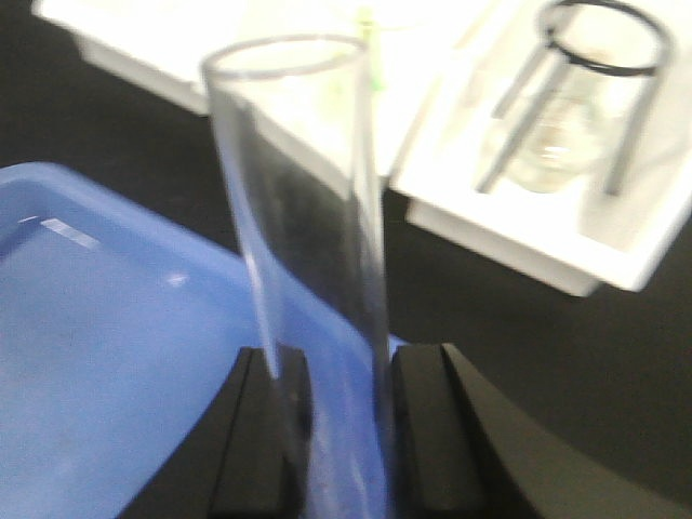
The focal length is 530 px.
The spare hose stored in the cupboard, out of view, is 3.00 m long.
Distance of the surface at column 225, row 266 from the lens? Round it.
33 cm

what is distance of the surface at column 332, row 279 to the camera
Round it.
9 cm

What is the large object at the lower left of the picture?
It is a blue tray.

Find the depth of the blue tray at column 108, row 323. Round it.
33 cm

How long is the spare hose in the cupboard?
3.00 m

What's the distance to the surface at column 254, row 427 from the camera position? Round it.
8 cm

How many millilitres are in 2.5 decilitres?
250 millilitres

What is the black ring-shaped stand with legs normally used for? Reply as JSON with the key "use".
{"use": "holding a container up, often above a heat source"}

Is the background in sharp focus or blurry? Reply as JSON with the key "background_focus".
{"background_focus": "blurry"}

